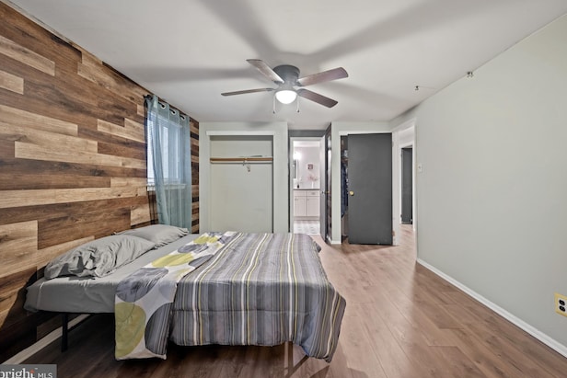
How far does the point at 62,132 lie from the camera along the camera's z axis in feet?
6.06

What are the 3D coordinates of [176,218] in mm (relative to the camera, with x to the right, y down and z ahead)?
(-1475, 409, 3283)

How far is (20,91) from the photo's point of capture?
1.58 meters

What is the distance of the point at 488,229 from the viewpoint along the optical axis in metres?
2.24

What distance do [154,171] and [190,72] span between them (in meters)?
1.24

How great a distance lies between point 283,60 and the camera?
2.20 meters

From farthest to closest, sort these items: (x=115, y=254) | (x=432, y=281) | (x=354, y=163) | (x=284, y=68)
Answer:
1. (x=354, y=163)
2. (x=432, y=281)
3. (x=284, y=68)
4. (x=115, y=254)

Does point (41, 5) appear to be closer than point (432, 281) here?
Yes

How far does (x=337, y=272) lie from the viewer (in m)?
3.14

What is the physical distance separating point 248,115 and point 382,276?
3.14 meters

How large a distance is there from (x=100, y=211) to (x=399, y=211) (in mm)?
4471

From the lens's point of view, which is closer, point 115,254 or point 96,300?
point 96,300

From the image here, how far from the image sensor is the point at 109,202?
2288 millimetres

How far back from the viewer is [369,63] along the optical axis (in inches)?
89.3

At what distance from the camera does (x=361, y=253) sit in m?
3.98

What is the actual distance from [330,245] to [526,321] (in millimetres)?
2878

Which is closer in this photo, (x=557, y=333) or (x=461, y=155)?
(x=557, y=333)

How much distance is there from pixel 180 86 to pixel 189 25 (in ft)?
4.00

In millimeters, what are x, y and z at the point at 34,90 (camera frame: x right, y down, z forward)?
(-1720, -680, 1664)

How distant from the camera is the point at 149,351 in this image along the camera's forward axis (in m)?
1.49

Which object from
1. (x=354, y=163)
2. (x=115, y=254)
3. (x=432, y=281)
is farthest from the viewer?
(x=354, y=163)

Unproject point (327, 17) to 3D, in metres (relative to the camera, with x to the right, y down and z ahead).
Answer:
(0.31, -1.20, 1.65)

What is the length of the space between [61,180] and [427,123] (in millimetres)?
4018
